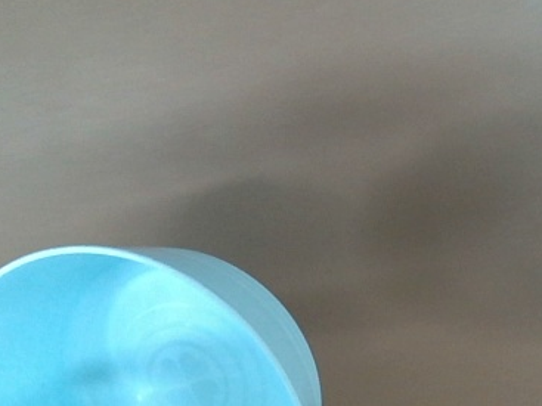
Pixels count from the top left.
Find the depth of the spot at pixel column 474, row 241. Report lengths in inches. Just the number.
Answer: 11.6
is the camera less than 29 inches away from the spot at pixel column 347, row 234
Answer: Yes.
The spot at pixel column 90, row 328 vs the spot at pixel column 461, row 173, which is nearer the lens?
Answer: spot at pixel column 90, row 328
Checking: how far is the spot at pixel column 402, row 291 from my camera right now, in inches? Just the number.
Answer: 12.5
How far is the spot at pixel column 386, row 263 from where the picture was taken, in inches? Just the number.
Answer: 12.5
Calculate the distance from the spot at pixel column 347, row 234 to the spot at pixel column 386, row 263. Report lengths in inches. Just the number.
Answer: 1.1
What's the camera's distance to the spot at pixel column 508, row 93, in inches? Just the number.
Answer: 10.7
